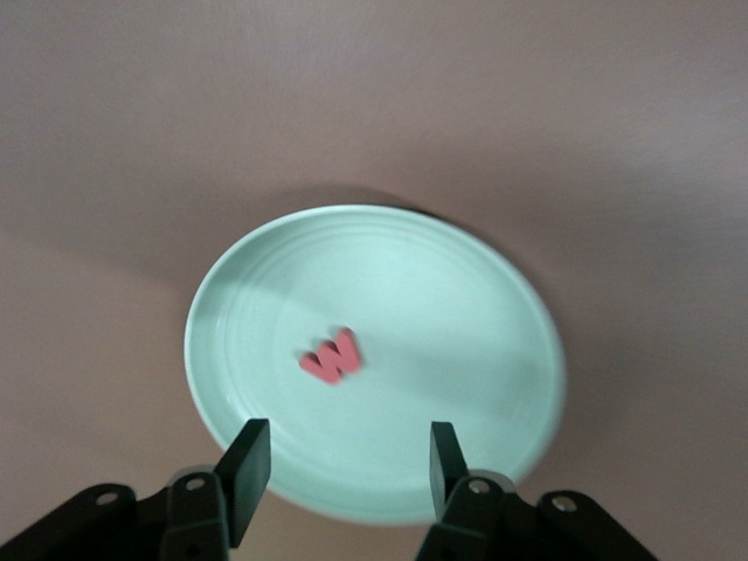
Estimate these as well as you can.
I'd like to know the vertical offset, gripper frame, from my fingers' line to the green plate @ (458, 344). (Unit: centimeters) Roughly is fine. Answer: Up 2 cm
Need the left-right offset of the green plate @ (458, 344) wrt the fingertips. (Unit: centimeters) Roughly is fine. Answer: Right 5 cm
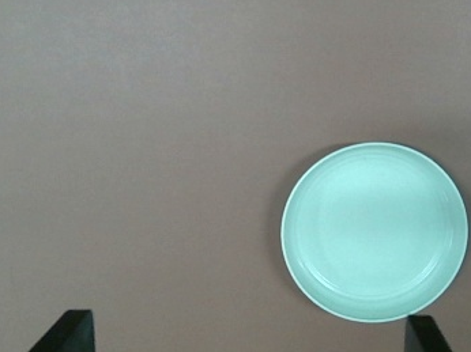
Need the left-right offset of the green plate @ (376, 220) wrt the fingertips. (Unit: centimeters) Roughly is fine. Answer: Right 11 cm
